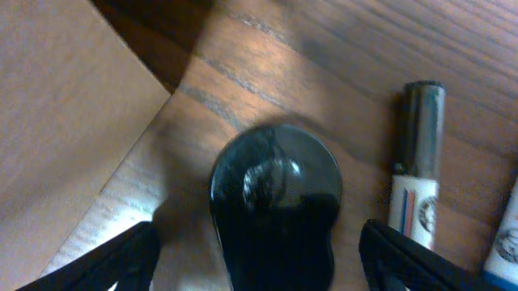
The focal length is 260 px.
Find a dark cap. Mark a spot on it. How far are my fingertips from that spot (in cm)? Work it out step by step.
Where the fingertips would meet: pixel (256, 240), depth ≈ 9.5 cm
Dark cap: pixel (418, 157), depth ≈ 10.0 cm
Forward = object depth − fingertip depth = 10.0 − 9.5 = 0.5 cm
Right of the fingertips ≈ 6.2 cm
Down from the fingertips ≈ -3.0 cm
Straight-line distance = √(forward² + right² + down²) = √(0.5² + 6.2² + (-3.0)²) = 6.9 cm
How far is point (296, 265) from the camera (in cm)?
9.0
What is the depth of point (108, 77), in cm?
6.0
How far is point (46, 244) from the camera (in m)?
0.09
